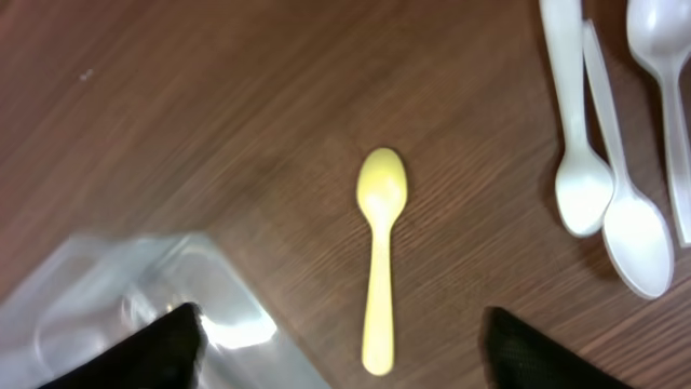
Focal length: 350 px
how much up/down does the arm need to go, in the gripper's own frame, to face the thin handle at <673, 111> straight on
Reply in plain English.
Go 29 millimetres up.
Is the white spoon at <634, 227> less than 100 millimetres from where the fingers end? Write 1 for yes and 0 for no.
0
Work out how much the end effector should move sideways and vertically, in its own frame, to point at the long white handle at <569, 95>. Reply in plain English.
It's 140 millimetres right and 37 millimetres up.
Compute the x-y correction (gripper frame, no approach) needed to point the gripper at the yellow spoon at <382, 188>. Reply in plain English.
It's 26 millimetres right and 23 millimetres down.
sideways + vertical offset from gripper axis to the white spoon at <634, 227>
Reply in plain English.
Move 174 millimetres right and 34 millimetres down.
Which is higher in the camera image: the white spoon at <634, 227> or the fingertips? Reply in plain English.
In the camera image, the white spoon at <634, 227> appears higher than the fingertips.
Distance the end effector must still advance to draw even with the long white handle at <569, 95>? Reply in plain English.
Roughly 151 millimetres ahead of the tips.
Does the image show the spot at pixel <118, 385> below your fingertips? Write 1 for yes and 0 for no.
1.
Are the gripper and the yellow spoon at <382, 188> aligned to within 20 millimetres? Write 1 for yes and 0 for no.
0
